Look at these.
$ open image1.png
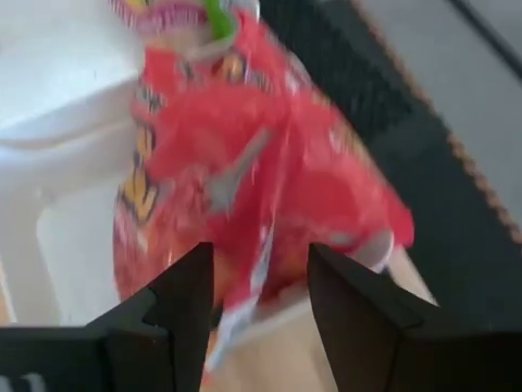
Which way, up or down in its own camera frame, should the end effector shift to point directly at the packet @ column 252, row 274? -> I'd say down.
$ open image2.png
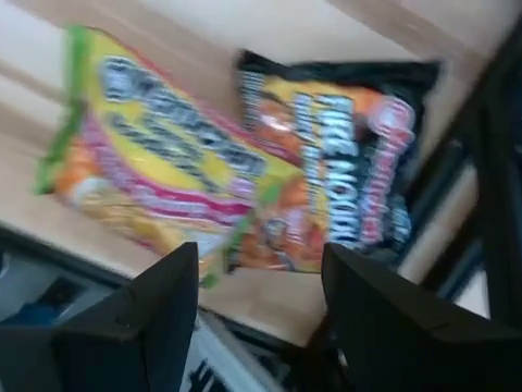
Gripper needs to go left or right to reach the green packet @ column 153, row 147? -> I'd say left.
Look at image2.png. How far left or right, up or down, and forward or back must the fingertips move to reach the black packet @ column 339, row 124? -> 5.6 cm to the right, 2.4 cm up and 11.6 cm forward to reach the black packet @ column 339, row 124.
